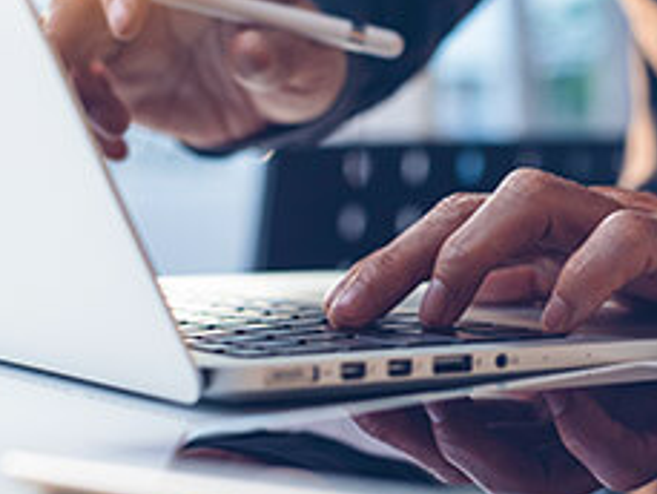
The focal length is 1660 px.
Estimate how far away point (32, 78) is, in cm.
41.6
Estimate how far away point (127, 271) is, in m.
0.422
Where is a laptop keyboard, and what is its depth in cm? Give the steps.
Location: (317, 331)
Edges: (179, 325), (555, 337)
Span in the image = sqrt((555 - 179)**2 + (337 - 325)**2) = 376 px
Physical span ~ 11.8 cm
Depth = focal length * physical span / span in the image = 1660 * 11.8 / 376 = 52.1 cm
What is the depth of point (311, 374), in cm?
44.7
